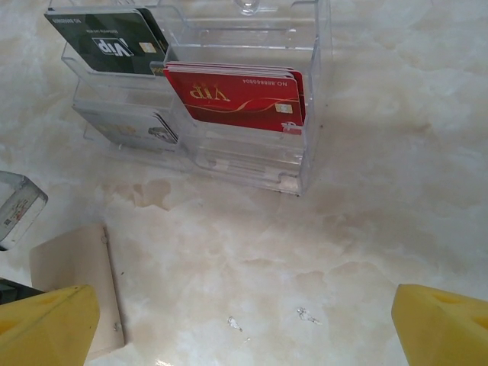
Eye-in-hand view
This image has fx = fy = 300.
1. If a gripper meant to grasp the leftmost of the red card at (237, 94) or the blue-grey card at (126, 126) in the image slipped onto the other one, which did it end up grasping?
the red card
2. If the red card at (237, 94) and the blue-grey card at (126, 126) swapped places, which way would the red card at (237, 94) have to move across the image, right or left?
left
